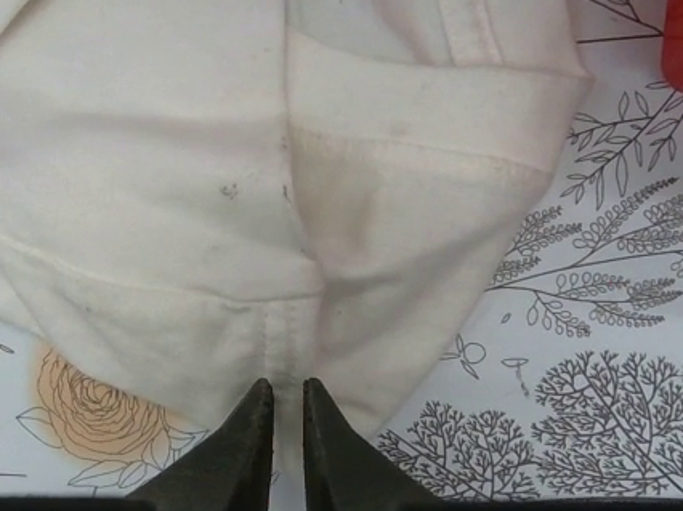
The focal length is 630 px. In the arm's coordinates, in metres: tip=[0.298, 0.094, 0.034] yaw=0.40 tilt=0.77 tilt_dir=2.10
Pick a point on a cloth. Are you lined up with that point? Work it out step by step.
Cloth: at (222, 154)
Where the gripper would land if it went straight down: (292, 383)
Offset right in the image: about -0.017 m
Offset up in the image: about 0.056 m
Image right, in the arm's axes = (cos(yaw), sin(yaw)) = (cos(0.40), sin(0.40)) = (0.921, 0.389)
Image up, in the arm's axes = (-sin(yaw), cos(yaw)) = (-0.389, 0.921)
Move = offset right * image right + offset up * image up = -0.017 * (0.921, 0.389) + 0.056 * (-0.389, 0.921) = (-0.037, 0.045) m
Goal = tip + move = (0.298, 0.094) + (-0.037, 0.045) = (0.261, 0.139) m
Distance to move = sqrt((-0.037)^2 + 0.045^2) = 0.058 m
Lined up (within 0.02 m)? 0.058 >= 0.02, so no
